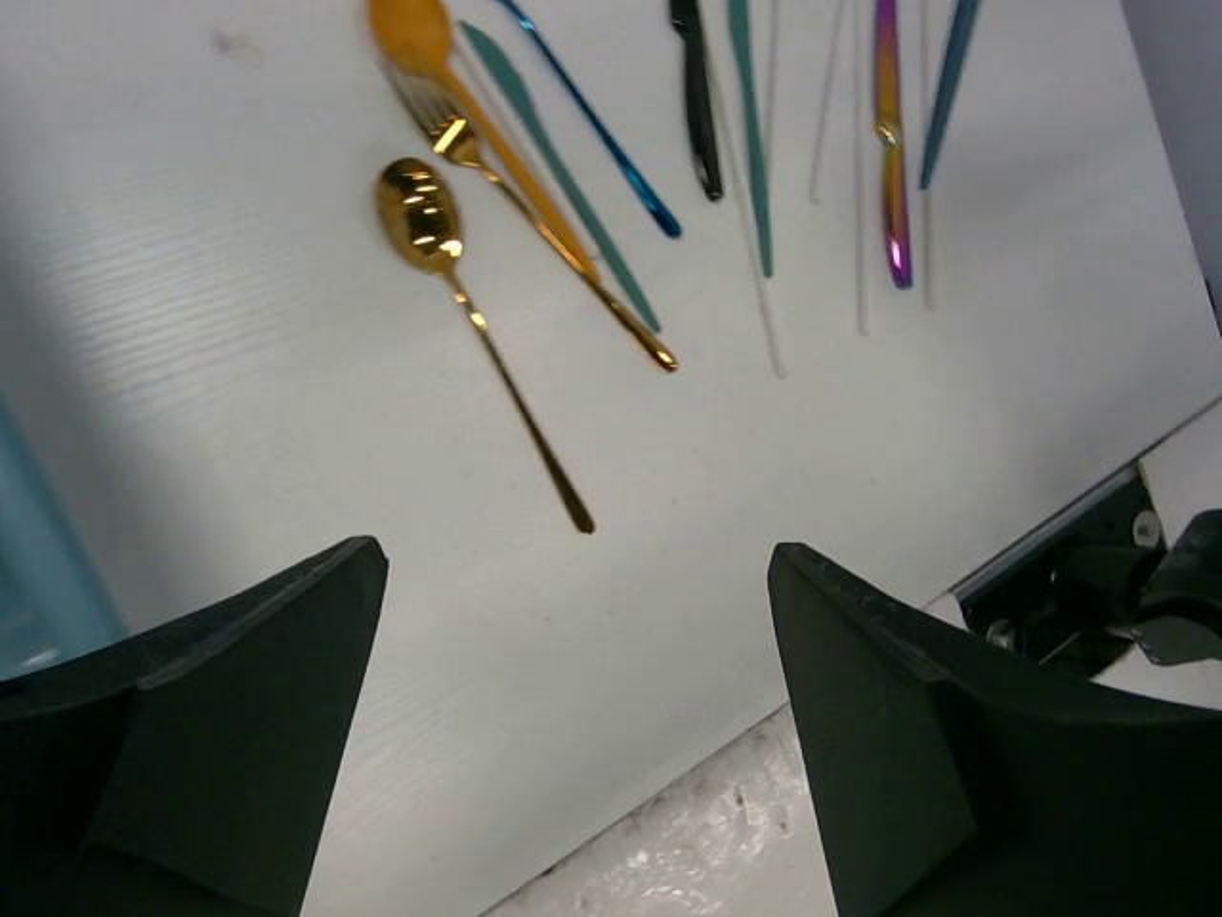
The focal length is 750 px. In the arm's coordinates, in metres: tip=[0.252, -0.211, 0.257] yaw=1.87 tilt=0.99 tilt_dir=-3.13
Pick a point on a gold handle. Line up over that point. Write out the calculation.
Gold handle: at (579, 514)
Where the gripper would land: (403, 524)
Gap right in the image ≈ 0.092 m
Gap up in the image ≈ 0.004 m
Image right, in the arm's axes = (cos(yaw), sin(yaw)) = (cos(1.87), sin(1.87)) = (-0.295, 0.956)
Image up, in the arm's axes = (-sin(yaw), cos(yaw)) = (-0.956, -0.295)
Move = gap right × image right + gap up × image up = 0.092 × (-0.295, 0.956) + 0.004 × (-0.956, -0.295) = (-0.031, 0.087) m
Target = tip + move = (0.252, -0.211) + (-0.031, 0.087) = (0.221, -0.124) m
Distance to move = √((-0.031)² + 0.087²) = 0.092 m
Lined up to begin with (within 0.02 m)? 0.092 ≥ 0.02, so no
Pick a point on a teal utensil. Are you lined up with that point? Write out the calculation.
Teal utensil: at (489, 52)
Where the gripper would land: (403, 524)
Gap right in the image ≈ 0.038 m
Gap up in the image ≈ 0.244 m
Image right, in the arm's axes = (cos(yaw), sin(yaw)) = (cos(1.87), sin(1.87)) = (-0.295, 0.956)
Image up, in the arm's axes = (-sin(yaw), cos(yaw)) = (-0.956, -0.295)
Move = gap right × image right + gap up × image up = 0.038 × (-0.295, 0.956) + 0.244 × (-0.956, -0.295) = (-0.244, -0.036) m
Target = tip + move = (0.252, -0.211) + (-0.244, -0.036) = (0.008, -0.247) m
Distance to move = √((-0.244)² + (-0.036)²) = 0.247 m
Lined up (within 0.02 m)? 0.247 ≥ 0.02, so no
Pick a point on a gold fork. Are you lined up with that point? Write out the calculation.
Gold fork: at (451, 134)
Where the gripper would land: (403, 524)
Gap right in the image ≈ 0.019 m
Gap up in the image ≈ 0.196 m
Image right, in the arm's axes = (cos(yaw), sin(yaw)) = (cos(1.87), sin(1.87)) = (-0.295, 0.956)
Image up, in the arm's axes = (-sin(yaw), cos(yaw)) = (-0.956, -0.295)
Move = gap right × image right + gap up × image up = 0.019 × (-0.295, 0.956) + 0.196 × (-0.956, -0.295) = (-0.193, -0.040) m
Target = tip + move = (0.252, -0.211) + (-0.193, -0.040) = (0.059, -0.251) m
Distance to move = √((-0.193)² + (-0.040)²) = 0.197 m
Lined up (within 0.02 m)? 0.197 ≥ 0.02, so no
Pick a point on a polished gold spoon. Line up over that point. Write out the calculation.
Polished gold spoon: at (417, 209)
Where the gripper would land: (403, 524)
Gap right in the image ≈ 0.000 m
Gap up in the image ≈ 0.149 m
Image right, in the arm's axes = (cos(yaw), sin(yaw)) = (cos(1.87), sin(1.87)) = (-0.295, 0.956)
Image up, in the arm's axes = (-sin(yaw), cos(yaw)) = (-0.956, -0.295)
Move = gap right × image right + gap up × image up = 0.000 × (-0.295, 0.956) + 0.149 × (-0.956, -0.295) = (-0.142, -0.044) m
Target = tip + move = (0.252, -0.211) + (-0.142, -0.044) = (0.110, -0.255) m
Distance to move = √((-0.142)² + (-0.044)²) = 0.149 m
Lined up to begin with (within 0.02 m)? 0.149 ≥ 0.02, so no
